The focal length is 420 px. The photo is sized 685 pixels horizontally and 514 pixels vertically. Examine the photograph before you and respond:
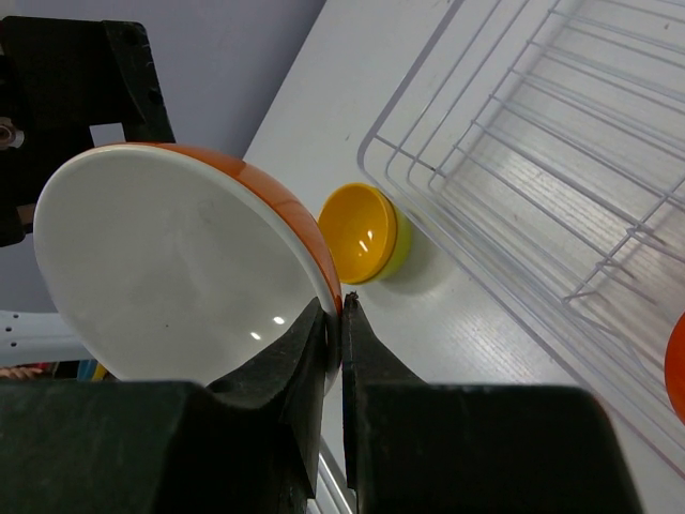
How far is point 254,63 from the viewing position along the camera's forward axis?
0.727 meters

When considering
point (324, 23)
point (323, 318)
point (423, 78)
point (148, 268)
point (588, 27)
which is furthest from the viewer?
point (324, 23)

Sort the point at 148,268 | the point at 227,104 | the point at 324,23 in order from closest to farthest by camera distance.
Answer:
the point at 148,268 < the point at 324,23 < the point at 227,104

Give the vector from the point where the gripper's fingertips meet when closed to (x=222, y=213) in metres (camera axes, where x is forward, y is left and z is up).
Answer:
(0.018, 0.046, 0.035)

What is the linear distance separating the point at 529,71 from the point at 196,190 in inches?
15.35

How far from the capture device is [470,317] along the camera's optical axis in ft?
1.393

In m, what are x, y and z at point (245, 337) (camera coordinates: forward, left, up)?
(0.187, 0.047, -0.037)

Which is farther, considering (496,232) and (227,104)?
(227,104)

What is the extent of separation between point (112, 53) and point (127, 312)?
0.133 metres

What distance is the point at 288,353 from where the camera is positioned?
0.307 ft

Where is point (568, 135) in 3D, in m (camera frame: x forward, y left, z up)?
(0.385, -0.201, 0.110)

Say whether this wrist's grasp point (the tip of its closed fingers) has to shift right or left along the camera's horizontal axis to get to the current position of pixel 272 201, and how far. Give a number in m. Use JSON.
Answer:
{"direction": "left", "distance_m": 0.018}

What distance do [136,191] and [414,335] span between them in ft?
1.203

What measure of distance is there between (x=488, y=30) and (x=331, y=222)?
277 millimetres

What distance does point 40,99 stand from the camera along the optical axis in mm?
201

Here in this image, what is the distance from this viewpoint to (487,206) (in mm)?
429

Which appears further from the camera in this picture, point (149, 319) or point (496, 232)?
point (496, 232)

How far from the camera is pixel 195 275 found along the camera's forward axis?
0.182 m

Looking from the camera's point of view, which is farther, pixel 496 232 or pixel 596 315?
pixel 496 232

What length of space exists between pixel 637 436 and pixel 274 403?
36.1 cm

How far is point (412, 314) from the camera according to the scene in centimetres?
47.2

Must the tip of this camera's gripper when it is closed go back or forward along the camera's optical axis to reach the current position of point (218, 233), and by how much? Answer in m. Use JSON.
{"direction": "forward", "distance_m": 0.024}

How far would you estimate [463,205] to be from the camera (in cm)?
45.0

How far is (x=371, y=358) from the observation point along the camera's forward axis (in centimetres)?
9.1

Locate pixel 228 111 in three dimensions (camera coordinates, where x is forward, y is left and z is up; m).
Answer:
(0.756, 0.222, 0.257)

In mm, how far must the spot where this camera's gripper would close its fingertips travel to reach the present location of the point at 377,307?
363

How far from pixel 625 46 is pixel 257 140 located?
22.41 inches
